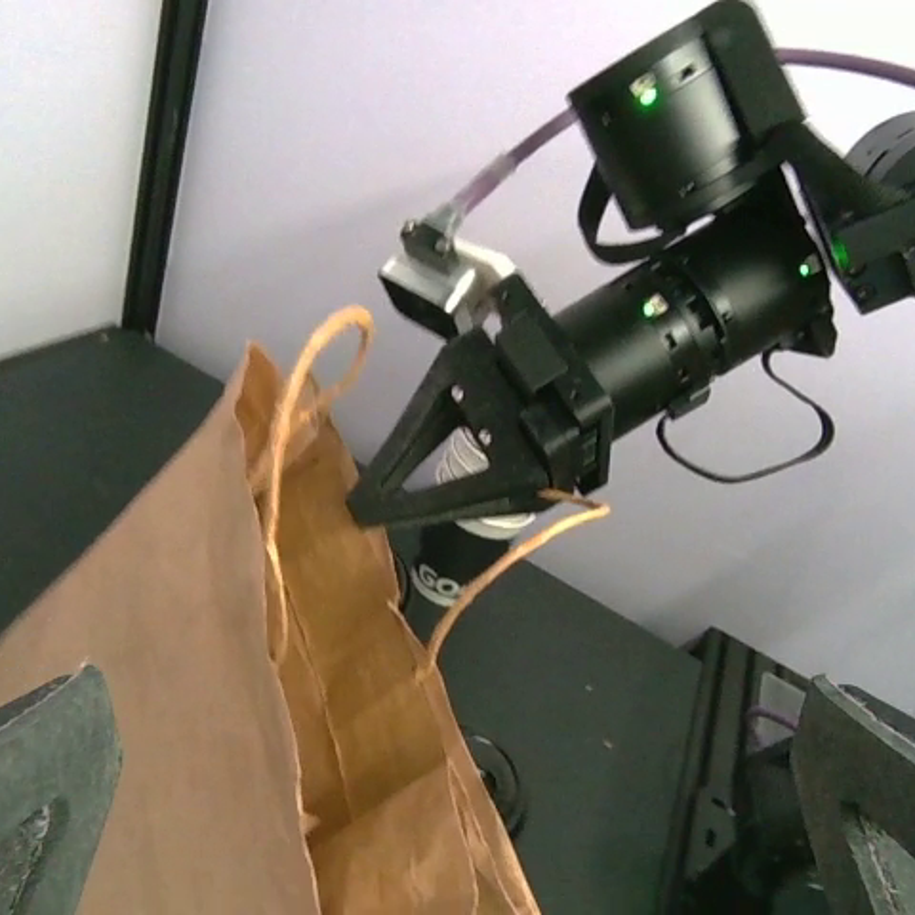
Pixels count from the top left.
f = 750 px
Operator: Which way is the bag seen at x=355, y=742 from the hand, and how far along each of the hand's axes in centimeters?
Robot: left by 3.6cm / down by 12.9cm / forward by 11.9cm
